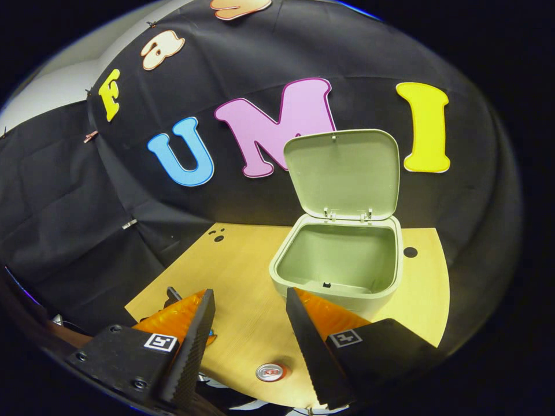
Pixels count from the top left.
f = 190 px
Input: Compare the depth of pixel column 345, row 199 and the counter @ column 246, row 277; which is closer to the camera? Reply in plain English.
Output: When pixel column 345, row 199 and the counter @ column 246, row 277 are compared by distance to the camera, the closer is pixel column 345, row 199.
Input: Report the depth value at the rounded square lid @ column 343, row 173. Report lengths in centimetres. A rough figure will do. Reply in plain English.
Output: In this image, the depth of the rounded square lid @ column 343, row 173 is roughly 30cm.
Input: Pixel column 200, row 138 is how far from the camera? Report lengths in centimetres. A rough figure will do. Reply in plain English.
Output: Seen from the camera, pixel column 200, row 138 lies at a depth of 57cm.
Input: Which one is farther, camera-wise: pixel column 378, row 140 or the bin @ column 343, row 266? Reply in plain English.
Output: Between pixel column 378, row 140 and the bin @ column 343, row 266, the object deeper in the scene is the bin @ column 343, row 266.
